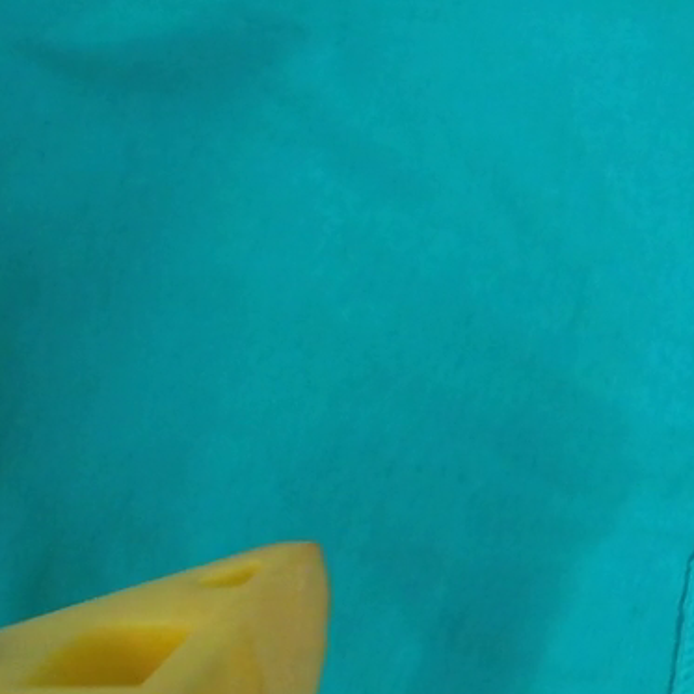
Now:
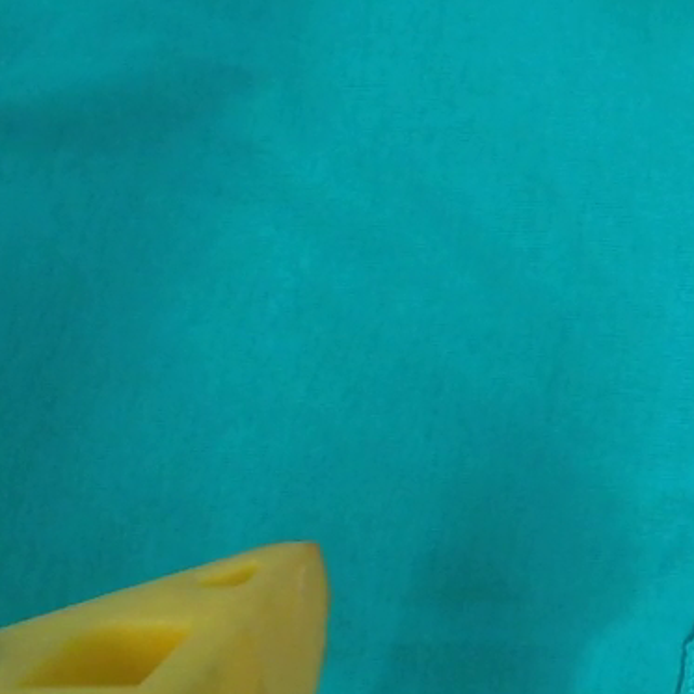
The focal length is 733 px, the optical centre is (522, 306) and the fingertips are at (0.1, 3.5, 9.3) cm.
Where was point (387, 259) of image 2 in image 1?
[426, 203]
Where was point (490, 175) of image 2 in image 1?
[522, 130]
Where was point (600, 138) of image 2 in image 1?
[623, 99]
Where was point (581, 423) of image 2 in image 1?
[599, 359]
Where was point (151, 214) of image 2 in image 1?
[216, 153]
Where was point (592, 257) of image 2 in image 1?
[613, 207]
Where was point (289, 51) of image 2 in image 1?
[342, 10]
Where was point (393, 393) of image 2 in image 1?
[428, 323]
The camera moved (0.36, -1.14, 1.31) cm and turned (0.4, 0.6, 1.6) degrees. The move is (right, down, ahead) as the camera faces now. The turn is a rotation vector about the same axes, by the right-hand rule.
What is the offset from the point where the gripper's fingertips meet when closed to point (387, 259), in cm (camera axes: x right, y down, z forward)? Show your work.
In image 1: (426, 203)
Lens distortion: small
Corrected for the turn = (426, 203) rotated by (-0.4, -0.6, -1.6) degrees = (416, 211)
Parallax in y = 211 - 259 = -48 px
Pixels from centre = 211 - 306 = -95 px
Depth = (focal length * move down - pixels from centre * move ahead) / parallax = (733 * (-1.14) - (-95) * 1.31) / (-48) = (-835.62 - (-124.45)) / (-48) = -711.17 / (-48) = 14.8 cm
Right of the camera = (x - centre x) * depth / focal length = (387 - 522) * 14.8 / 733 = -2.7 cm
Down from the camera = (y - centre y) * depth / focal length = (259 - 306) * 14.8 / 733 = -0.9 cm
From the fingertips = (right, down, depth) - fingertips = (-2.7, -0.9, 14.8) - (0.1, 3.5, 9.3) = (-2.8, -4.4, 5.5) cm
Between the fingers? no
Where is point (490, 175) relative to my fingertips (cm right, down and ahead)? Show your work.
In image 1: (522, 130)
Lens distortion: small
Corrected for the turn = (522, 130) rotated by (-0.4, -0.6, -1.6) degrees = (509, 136)
Parallax in y = 136 - 175 = -39 px
Pixels from centre = 136 - 306 = -170 px
Depth = (focal length * move down - pixels from centre * move ahead) / parallax = (733 * (-1.14) - (-170) * 1.31) / (-39) = (-835.62 - (-222.7)) / (-39) = -612.92 / (-39) = 15.7 cm
Right of the camera = (x - centre x) * depth / focal length = (490 - 522) * 15.7 / 733 = -0.7 cm
Down from the camera = (y - centre y) * depth / focal length = (175 - 306) * 15.7 / 733 = -2.8 cm
From the fingertips = (right, down, depth) - fingertips = (-0.7, -2.8, 15.7) - (0.1, 3.5, 9.3) = (-0.8, -6.3, 6.4) cm
Between the fingers? no
